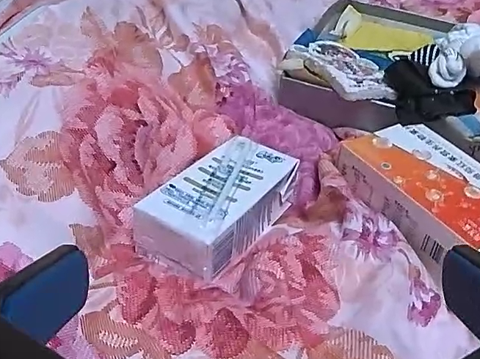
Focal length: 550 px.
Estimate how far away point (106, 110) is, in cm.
32.4
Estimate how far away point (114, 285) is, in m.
0.249
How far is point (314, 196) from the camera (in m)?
0.361
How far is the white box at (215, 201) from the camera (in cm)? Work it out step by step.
Real span ~ 6.1 cm
Edges: (186, 168), (252, 243)
Span in pixels = sqrt((252 - 186)**2 + (243 - 168)**2) = 100 px
Distance = focal length * real span / span in pixels = 550 * 6.1 / 100 = 33.5 cm
